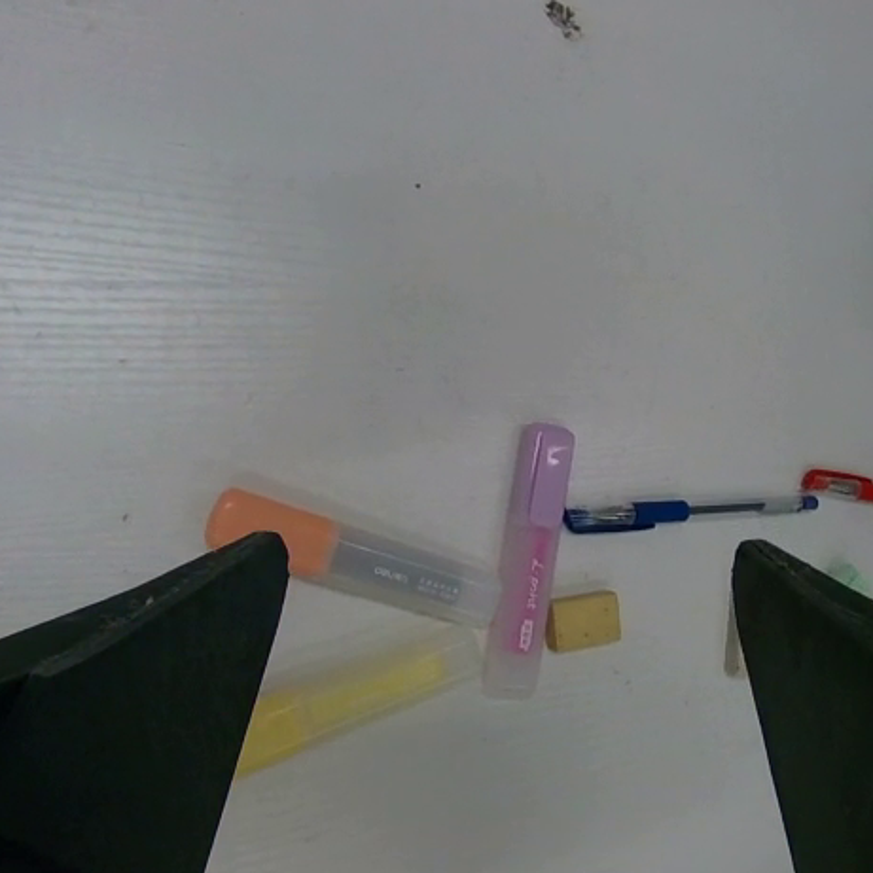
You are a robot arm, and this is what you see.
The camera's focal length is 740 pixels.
When the red pen at (839,483) is pulled away from the blue pen at (639,516), which side of the red pen at (839,483) goes first, right or left? -> right
If I crop a thin strip at a time from the right side, which of the red pen at (839,483) or the pink marker pen at (546,445) stays in the picture longer? -> the pink marker pen
Turning the photo upside down by spinning it 180 degrees, on which side would the blue pen at (639,516) appear, right or left? -> left
